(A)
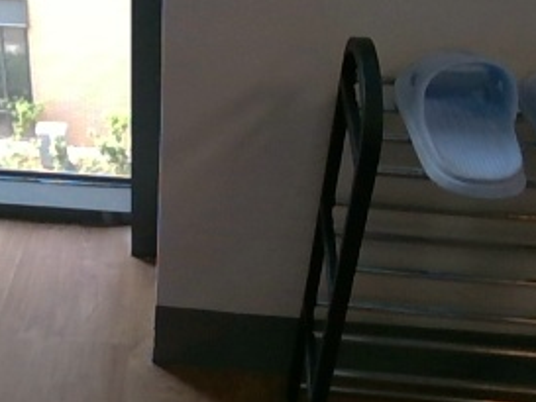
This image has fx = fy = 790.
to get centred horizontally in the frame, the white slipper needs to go left.
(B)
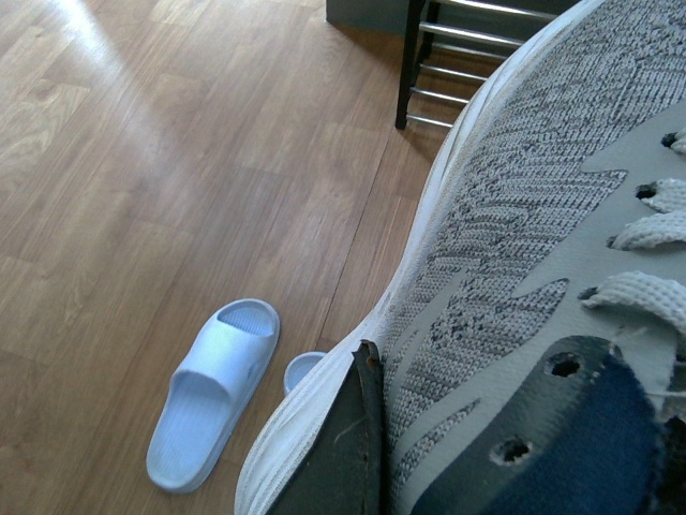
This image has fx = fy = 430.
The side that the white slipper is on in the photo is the left.
